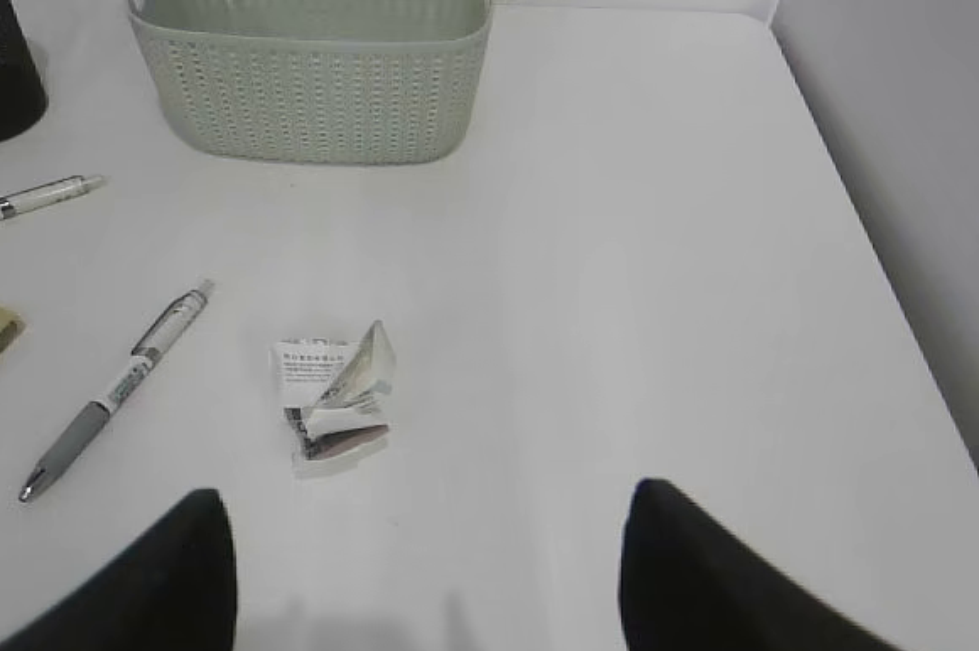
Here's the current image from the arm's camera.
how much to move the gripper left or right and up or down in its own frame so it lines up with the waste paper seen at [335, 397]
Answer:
left by 43 mm, down by 100 mm
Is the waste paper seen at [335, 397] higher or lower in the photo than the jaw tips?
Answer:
higher
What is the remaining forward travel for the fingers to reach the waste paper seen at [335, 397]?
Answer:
256 mm
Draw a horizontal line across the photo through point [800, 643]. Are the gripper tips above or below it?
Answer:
above
